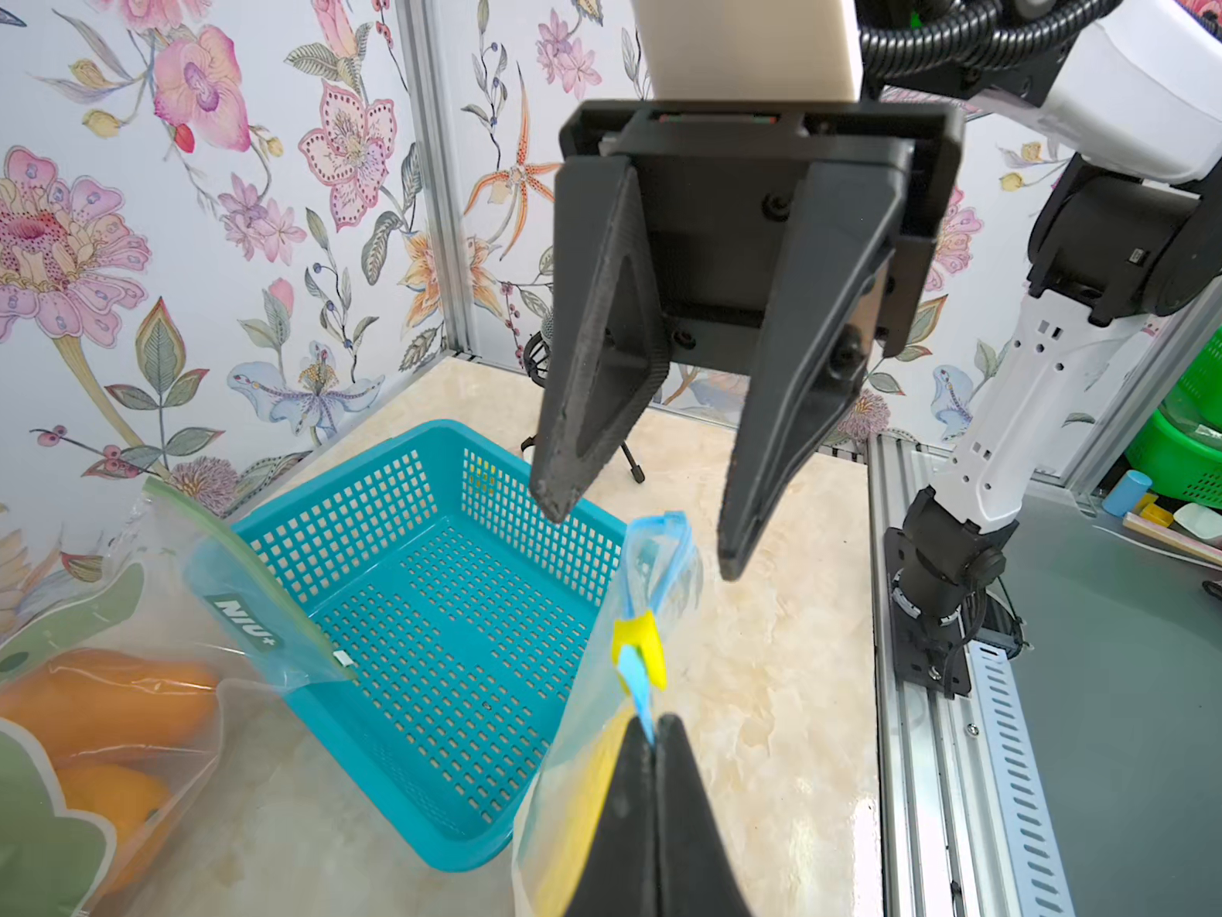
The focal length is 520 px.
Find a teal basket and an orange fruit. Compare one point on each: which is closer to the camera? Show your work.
Teal basket: pixel (445, 585), depth ≈ 53.5 cm
Orange fruit: pixel (115, 791), depth ≈ 30.6 cm
Depths: 30.6 < 53.5
Closer: orange fruit
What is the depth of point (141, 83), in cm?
44.9
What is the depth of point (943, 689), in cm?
50.5
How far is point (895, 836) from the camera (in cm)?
41.2
